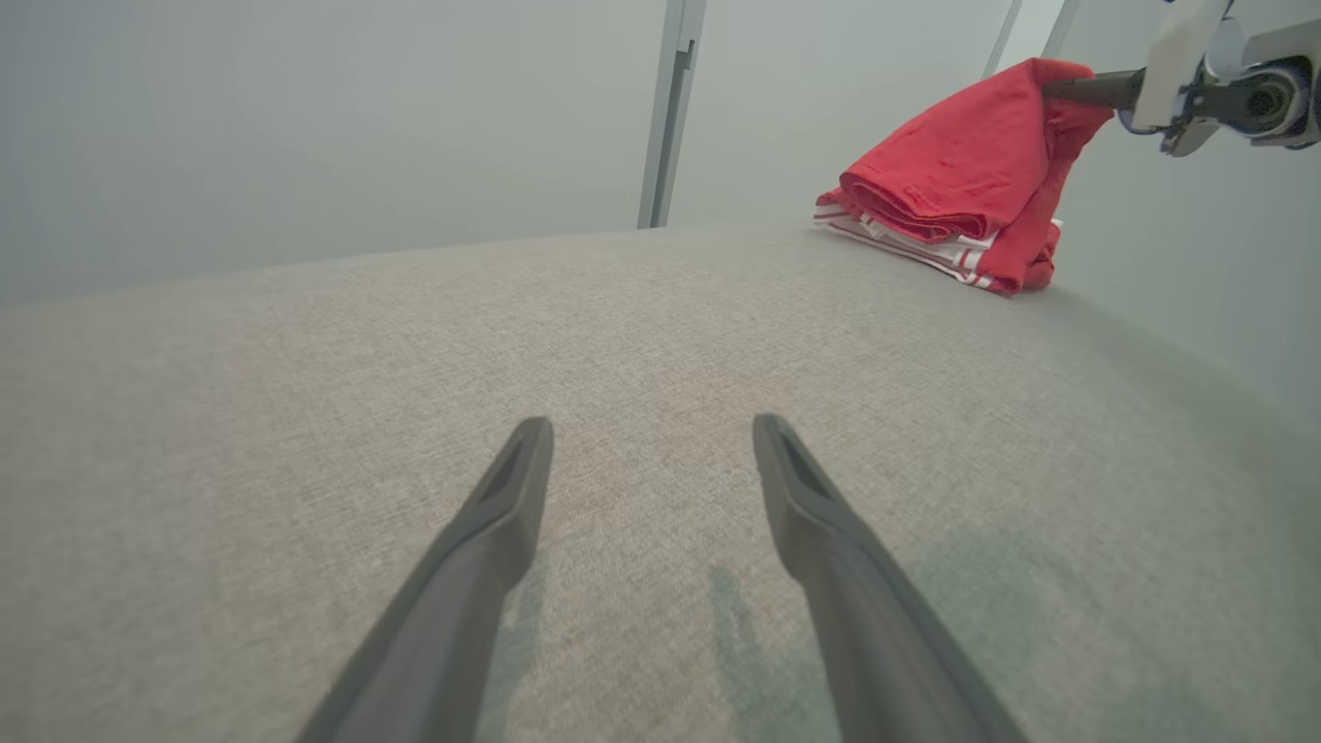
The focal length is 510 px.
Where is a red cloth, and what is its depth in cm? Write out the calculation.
Pixel: (961, 176)
Endpoints: (932, 242), (1021, 63)
Size in pixels = √((1021 − 932)² + (242 − 63)²) = 200 px
True size ≈ 15.2 cm
Distance from the camera = focal length × true size ÷ size in pixels = 510 × 15.2 ÷ 200 = 38.8 cm
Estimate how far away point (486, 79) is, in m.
0.563
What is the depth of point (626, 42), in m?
0.643
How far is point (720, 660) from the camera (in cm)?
11.5
